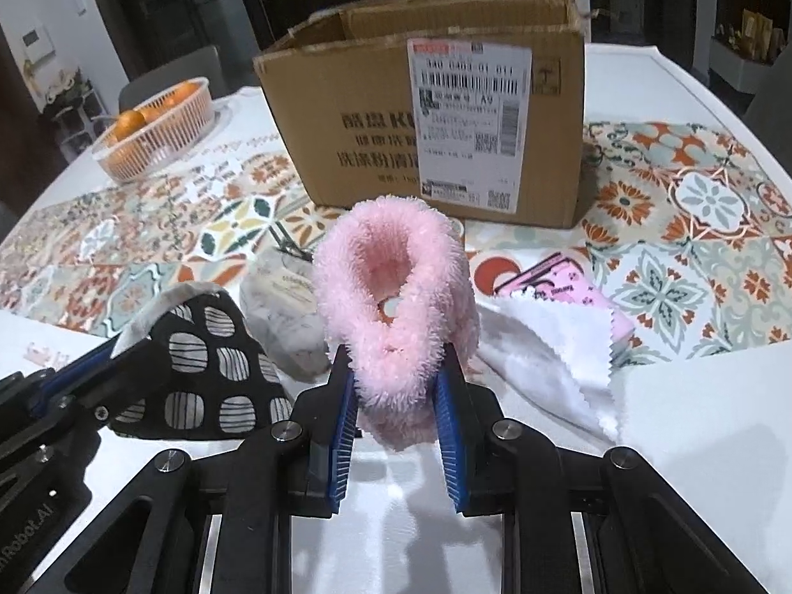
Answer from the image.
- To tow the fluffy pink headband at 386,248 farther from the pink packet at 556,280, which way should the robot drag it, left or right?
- left
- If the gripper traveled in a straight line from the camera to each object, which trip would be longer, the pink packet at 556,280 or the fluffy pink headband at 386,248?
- the pink packet
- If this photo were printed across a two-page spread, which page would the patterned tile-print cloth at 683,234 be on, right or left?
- right
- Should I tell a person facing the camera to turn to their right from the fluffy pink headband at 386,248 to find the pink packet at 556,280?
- no
